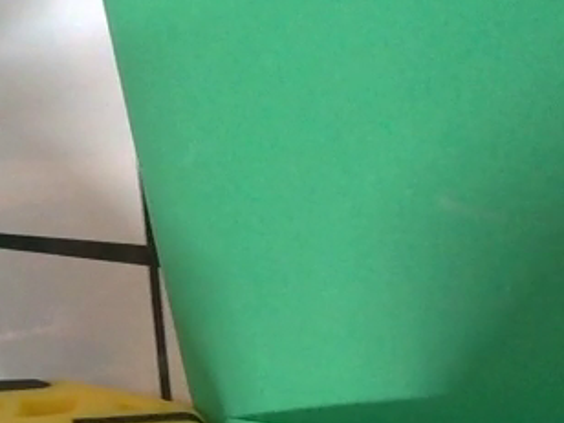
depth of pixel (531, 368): 0.08m
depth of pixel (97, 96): 0.15m
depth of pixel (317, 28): 0.10m
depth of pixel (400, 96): 0.09m
